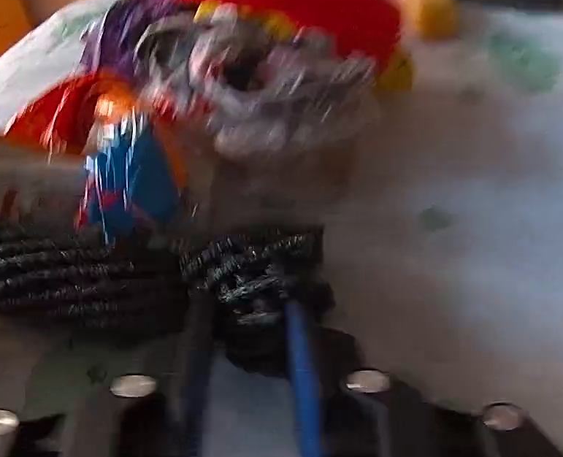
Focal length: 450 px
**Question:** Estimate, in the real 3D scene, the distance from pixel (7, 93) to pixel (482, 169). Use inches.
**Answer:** around 11.8 in

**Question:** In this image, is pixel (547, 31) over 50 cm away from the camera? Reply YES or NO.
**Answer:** NO

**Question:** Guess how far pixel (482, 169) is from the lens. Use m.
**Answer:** around 0.175 m

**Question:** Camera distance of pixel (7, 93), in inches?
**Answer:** around 10.5 in

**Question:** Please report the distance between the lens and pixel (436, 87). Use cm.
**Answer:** around 21.9 cm

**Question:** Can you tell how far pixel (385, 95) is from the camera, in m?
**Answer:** around 0.217 m

